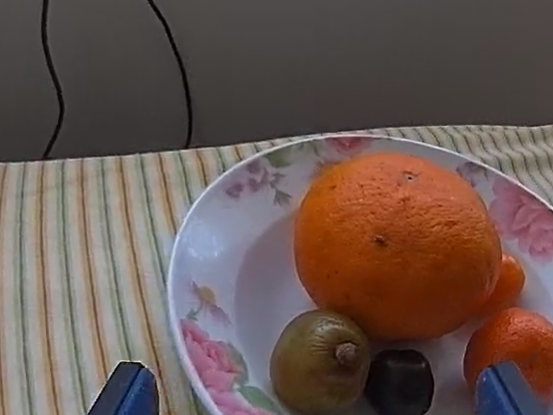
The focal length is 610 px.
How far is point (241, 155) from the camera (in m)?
0.294
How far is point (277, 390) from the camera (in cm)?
18.5
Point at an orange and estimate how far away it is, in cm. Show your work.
Pixel: (398, 245)
Endpoints: (304, 194), (488, 296)
Apparent span = √((488 - 304)² + (296 - 194)²) = 210 px
Physical span ≈ 7.1 cm
Depth = focal length · physical span / apparent span = 610 · 7.1 / 210 = 20.6 cm
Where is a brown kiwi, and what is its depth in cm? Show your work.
Pixel: (320, 353)
Endpoints: (272, 352), (366, 375)
Apparent span = √((366 - 272)² + (375 - 352)²) = 97 px
Physical span ≈ 2.9 cm
Depth = focal length · physical span / apparent span = 610 · 2.9 / 97 = 18.2 cm
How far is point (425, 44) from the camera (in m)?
0.498
